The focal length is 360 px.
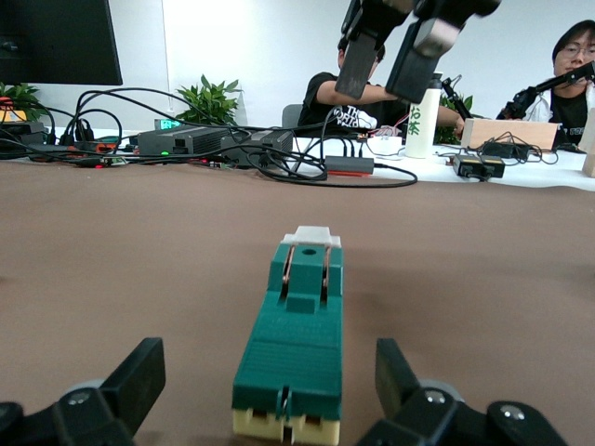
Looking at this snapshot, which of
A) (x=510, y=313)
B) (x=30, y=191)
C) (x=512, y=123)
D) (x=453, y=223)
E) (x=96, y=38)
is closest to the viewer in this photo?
(x=510, y=313)

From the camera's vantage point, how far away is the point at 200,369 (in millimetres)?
189

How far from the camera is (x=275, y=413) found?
136mm

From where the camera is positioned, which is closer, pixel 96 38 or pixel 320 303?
pixel 320 303

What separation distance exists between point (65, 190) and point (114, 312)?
35.8cm

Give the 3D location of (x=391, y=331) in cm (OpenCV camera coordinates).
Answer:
(5.8, 6.5, 22.6)

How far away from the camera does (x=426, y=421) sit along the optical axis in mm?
96

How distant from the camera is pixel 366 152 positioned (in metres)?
1.008

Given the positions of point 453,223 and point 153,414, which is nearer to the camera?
point 153,414

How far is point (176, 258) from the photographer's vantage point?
0.312 meters

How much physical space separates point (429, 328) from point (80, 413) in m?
0.196

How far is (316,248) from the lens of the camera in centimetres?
22.1

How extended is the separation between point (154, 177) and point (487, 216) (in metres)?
0.504

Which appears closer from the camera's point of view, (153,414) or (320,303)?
(153,414)

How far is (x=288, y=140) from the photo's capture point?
821 millimetres

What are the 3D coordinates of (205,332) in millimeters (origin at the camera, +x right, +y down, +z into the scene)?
(-57, 64, 219)

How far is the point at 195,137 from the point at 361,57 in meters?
0.497

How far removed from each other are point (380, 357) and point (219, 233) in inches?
10.34

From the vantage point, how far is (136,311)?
0.236 meters

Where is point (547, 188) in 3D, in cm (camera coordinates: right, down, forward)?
(42.9, -6.8, 62.0)

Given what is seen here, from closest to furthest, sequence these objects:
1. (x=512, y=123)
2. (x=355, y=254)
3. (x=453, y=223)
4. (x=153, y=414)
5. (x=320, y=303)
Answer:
(x=153, y=414) → (x=320, y=303) → (x=355, y=254) → (x=453, y=223) → (x=512, y=123)

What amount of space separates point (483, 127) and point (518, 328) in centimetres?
109.1

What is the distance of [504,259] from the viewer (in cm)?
33.5
